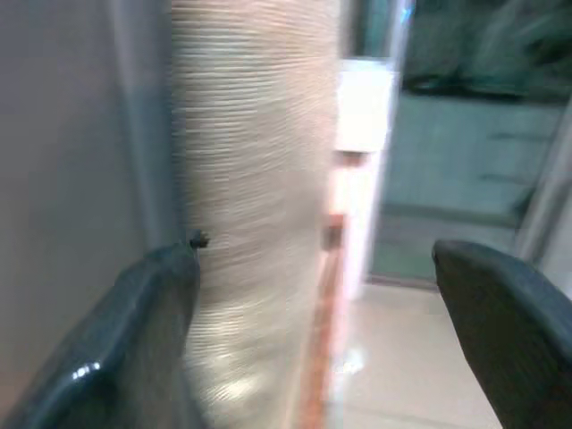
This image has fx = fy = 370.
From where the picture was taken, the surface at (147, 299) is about 2.7 inches away.
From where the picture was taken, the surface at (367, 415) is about 35.6 inches away.
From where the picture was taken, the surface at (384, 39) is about 37.4 inches away.
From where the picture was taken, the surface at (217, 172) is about 3.8 inches away.
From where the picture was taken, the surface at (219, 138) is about 3.8 inches away.
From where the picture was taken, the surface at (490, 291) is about 2.9 inches away.
